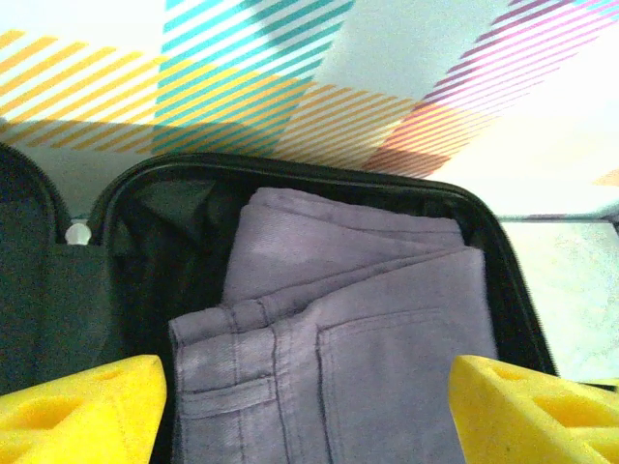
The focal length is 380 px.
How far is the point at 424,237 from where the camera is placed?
319 millimetres

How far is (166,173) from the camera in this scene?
24.2 centimetres

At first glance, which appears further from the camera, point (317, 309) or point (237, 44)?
point (317, 309)

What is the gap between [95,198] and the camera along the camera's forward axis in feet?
0.969

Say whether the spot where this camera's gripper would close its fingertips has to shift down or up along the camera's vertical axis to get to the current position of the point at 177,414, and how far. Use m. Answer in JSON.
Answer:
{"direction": "down", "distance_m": 0.063}

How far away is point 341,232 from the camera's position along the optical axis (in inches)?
10.87

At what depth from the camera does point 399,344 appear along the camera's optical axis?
0.913ft

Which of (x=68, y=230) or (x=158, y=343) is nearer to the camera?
(x=68, y=230)

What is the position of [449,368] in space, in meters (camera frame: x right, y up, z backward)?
(0.112, -0.104, -0.290)

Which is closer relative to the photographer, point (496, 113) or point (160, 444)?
point (160, 444)

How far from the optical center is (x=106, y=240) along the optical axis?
207 millimetres

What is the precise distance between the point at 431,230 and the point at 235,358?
19.9 cm

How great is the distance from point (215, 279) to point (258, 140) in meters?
0.105

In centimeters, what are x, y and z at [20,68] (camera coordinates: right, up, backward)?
(-13.9, 8.1, -18.5)

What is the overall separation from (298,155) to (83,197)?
170mm

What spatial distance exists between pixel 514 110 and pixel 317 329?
0.762 feet

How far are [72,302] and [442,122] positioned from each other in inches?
10.97

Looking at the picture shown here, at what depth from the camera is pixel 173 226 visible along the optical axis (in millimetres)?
260

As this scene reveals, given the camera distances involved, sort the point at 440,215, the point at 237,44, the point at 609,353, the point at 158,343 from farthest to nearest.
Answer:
the point at 609,353
the point at 440,215
the point at 158,343
the point at 237,44

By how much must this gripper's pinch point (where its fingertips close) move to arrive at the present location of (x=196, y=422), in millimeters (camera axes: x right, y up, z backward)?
(-58, -66, -107)

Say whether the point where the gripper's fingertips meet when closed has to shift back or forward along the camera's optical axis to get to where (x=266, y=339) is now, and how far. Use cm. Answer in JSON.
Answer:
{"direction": "forward", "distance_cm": 13.0}

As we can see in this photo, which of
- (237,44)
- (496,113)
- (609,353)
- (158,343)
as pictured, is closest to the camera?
(237,44)

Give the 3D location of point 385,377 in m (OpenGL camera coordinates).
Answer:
(0.057, -0.101, -0.266)

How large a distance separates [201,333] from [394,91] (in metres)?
0.197

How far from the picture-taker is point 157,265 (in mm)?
262

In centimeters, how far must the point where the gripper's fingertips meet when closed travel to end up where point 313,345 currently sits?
15.5

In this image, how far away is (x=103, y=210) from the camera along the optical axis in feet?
0.701
